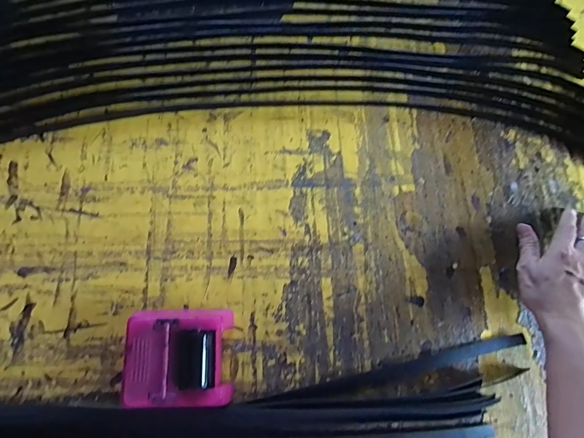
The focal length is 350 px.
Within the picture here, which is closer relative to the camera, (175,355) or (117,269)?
(175,355)

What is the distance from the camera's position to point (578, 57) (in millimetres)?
531

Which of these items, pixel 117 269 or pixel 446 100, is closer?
pixel 117 269

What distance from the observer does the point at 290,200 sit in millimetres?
451

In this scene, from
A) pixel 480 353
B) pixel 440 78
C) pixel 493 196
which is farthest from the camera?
pixel 440 78

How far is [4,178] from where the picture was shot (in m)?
0.441

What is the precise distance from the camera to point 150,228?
430 mm

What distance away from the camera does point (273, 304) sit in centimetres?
41.4

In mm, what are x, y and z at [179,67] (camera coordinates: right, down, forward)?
(-164, -219, 501)

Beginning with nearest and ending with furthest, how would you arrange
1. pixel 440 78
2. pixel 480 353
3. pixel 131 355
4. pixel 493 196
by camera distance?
pixel 131 355
pixel 480 353
pixel 493 196
pixel 440 78

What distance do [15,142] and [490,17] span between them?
703 mm

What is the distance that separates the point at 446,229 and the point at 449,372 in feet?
0.542

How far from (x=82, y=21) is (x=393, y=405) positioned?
66.0 cm

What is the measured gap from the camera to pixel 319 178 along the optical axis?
0.462m

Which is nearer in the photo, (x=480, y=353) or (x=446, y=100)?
(x=480, y=353)

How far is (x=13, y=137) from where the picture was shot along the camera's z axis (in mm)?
453

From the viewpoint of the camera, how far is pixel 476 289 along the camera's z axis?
430 millimetres

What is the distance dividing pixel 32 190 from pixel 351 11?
1.705 feet

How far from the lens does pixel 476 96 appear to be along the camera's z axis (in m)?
0.508

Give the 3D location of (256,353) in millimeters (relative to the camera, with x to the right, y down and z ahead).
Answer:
(-41, 152, 399)

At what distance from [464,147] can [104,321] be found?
0.503m

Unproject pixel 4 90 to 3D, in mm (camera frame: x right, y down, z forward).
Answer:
(-401, -180, 467)

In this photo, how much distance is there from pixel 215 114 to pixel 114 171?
155 mm
